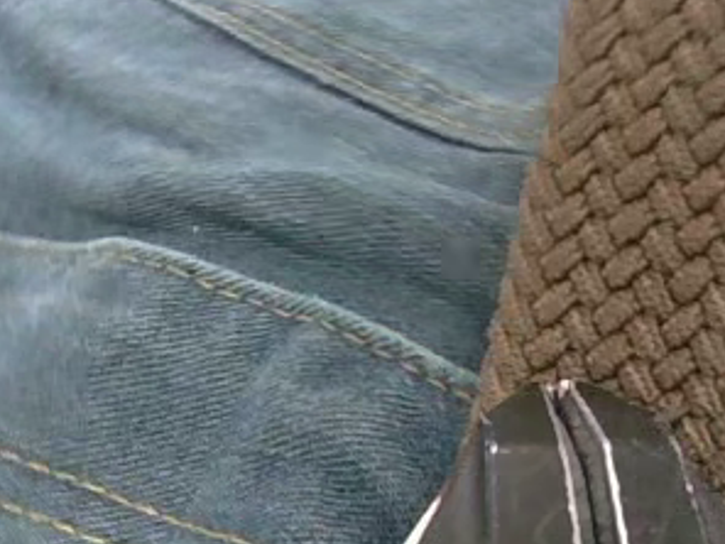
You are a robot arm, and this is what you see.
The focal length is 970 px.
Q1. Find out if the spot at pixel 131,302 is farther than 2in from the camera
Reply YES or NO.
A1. YES.

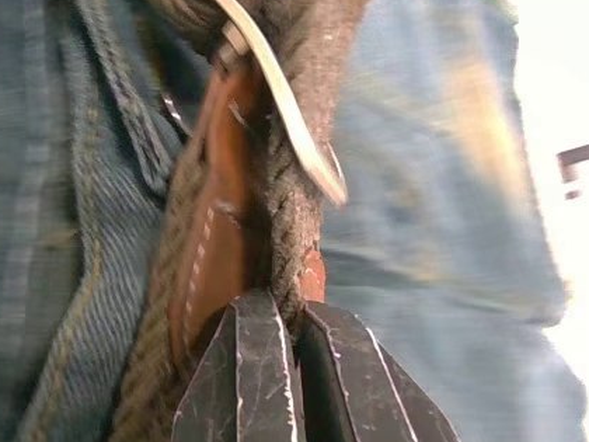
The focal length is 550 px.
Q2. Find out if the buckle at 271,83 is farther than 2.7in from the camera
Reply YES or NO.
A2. YES.

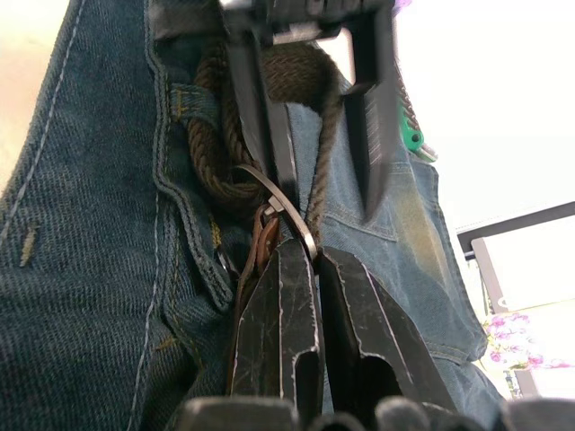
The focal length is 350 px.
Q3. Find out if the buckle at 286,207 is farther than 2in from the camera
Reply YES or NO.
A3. YES.

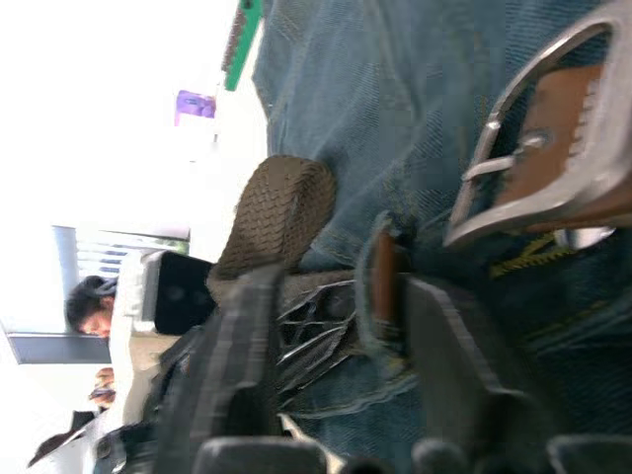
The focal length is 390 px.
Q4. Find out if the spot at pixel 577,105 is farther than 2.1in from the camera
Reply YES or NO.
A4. YES.

